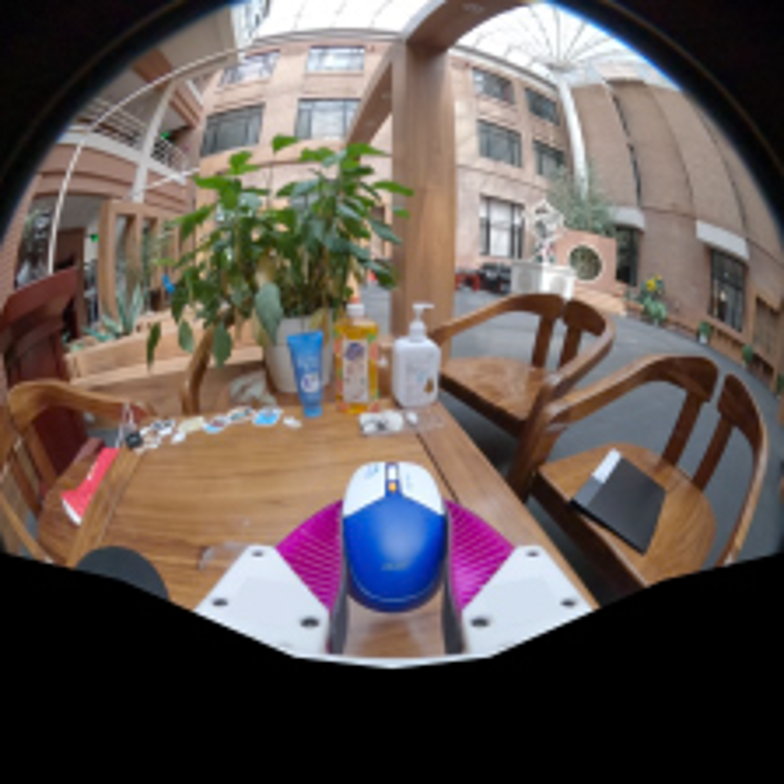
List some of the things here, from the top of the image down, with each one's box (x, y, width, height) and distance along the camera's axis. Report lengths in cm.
- green potted plant: [161, 144, 252, 248]; 89.7 cm
- wooden chair: [430, 294, 186, 144]; 107.8 cm
- yellow liquid bottle: [332, 301, 46, 112]; 52.5 cm
- white pump bottle: [392, 304, 49, 106]; 56.9 cm
- blue tube: [287, 332, 35, 84]; 52.8 cm
- small sticker: [252, 406, 28, 21]; 56.0 cm
- small sticker: [203, 416, 25, 18]; 52.9 cm
- small sticker: [178, 416, 28, 18]; 52.0 cm
- black notebook: [570, 452, 95, 101]; 52.9 cm

